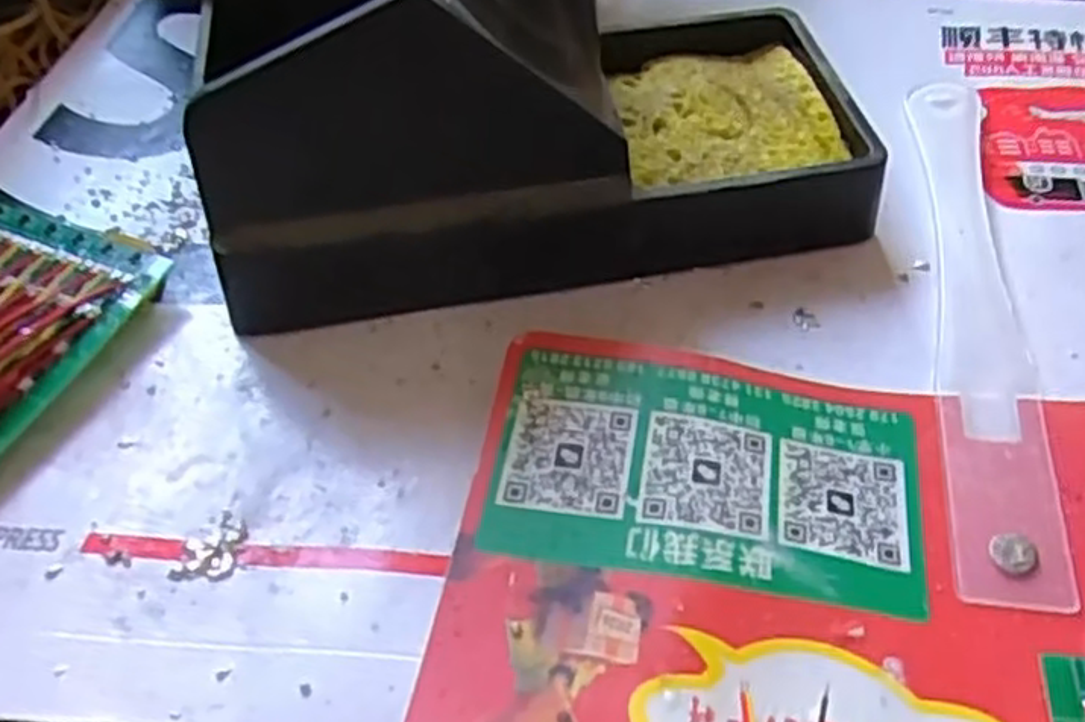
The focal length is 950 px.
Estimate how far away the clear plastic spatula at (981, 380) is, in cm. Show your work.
Edge pixels: (933, 82), (1021, 610)
Physical size ~ 12.3 cm
Apparent size = sqrt((1021 - 933)**2 + (610 - 82)**2) = 535 px
Distance from the camera = focal length * physical size / apparent size = 950 * 12.3 / 535 = 21.8 cm
